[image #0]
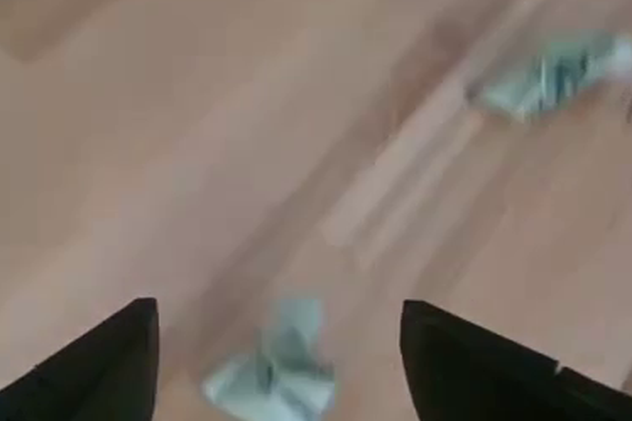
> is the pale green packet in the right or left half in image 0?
right
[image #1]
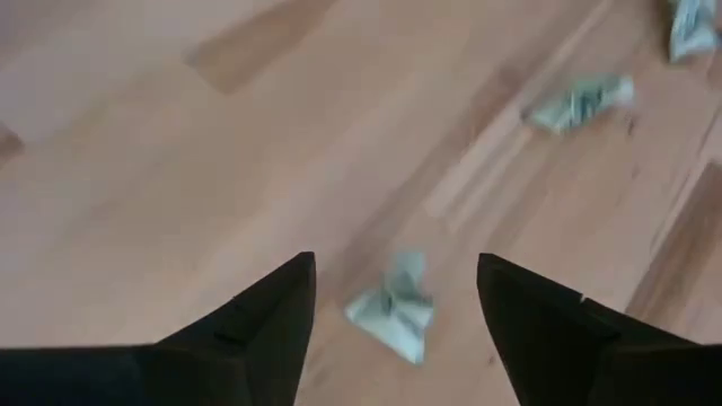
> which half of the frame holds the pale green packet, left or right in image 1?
right
